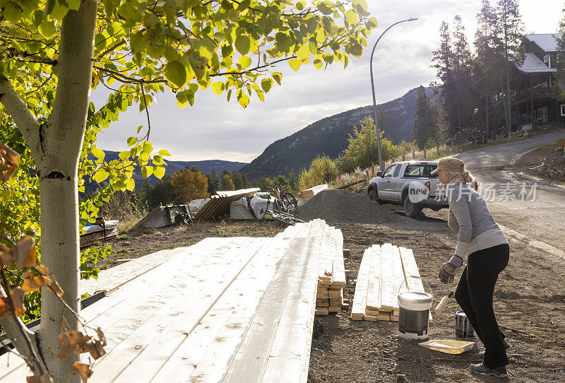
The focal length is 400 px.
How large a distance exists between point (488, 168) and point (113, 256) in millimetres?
26437

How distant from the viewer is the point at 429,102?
252 ft

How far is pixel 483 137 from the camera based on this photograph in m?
47.9

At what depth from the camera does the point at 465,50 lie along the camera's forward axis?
56719 mm

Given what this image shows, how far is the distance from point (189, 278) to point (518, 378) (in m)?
3.54

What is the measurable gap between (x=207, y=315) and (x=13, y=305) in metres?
2.33

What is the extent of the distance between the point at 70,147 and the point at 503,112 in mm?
59651

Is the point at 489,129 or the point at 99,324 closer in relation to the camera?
the point at 99,324

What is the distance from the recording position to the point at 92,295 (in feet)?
14.9

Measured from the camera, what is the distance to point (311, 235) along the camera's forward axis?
25.4 ft

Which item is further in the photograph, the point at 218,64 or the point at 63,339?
the point at 218,64

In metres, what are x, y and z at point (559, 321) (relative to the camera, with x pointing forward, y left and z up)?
(5.31, -3.70, -1.74)

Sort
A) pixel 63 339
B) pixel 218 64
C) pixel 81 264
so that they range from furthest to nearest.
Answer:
pixel 81 264 → pixel 218 64 → pixel 63 339

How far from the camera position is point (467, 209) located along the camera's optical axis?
13.7ft

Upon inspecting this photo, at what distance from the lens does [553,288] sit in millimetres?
6781

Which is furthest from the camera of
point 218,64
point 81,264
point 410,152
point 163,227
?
point 410,152

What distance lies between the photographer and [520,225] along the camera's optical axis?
520 inches

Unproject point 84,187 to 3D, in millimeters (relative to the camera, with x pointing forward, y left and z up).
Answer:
(4242, 2113, 41)

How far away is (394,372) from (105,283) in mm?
3747

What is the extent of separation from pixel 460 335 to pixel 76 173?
483cm

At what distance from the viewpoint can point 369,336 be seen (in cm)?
505

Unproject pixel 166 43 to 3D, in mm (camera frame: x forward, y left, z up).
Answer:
(1416, 414, 527)

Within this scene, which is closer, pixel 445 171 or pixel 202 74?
pixel 202 74
